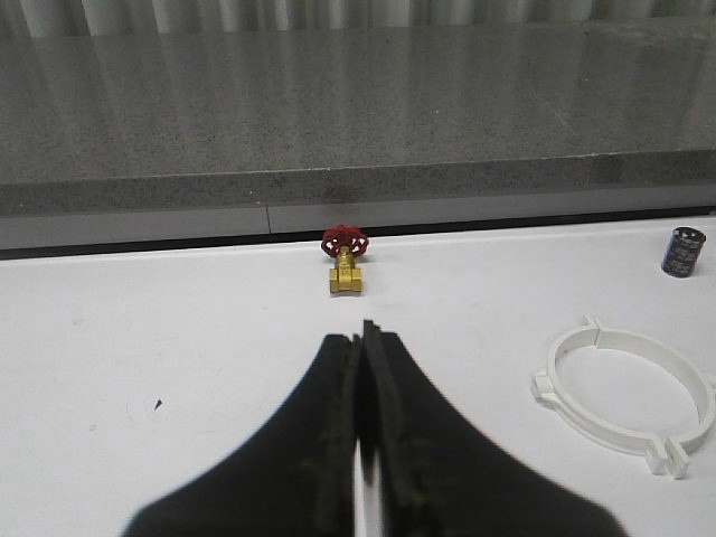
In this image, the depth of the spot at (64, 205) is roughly 59.6 cm.
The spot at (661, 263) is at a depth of 59.4 cm.
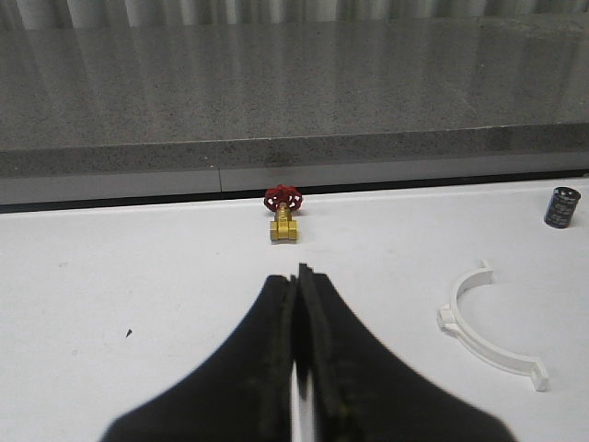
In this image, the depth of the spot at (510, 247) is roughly 54.7 cm.
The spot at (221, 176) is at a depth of 62.5 cm.
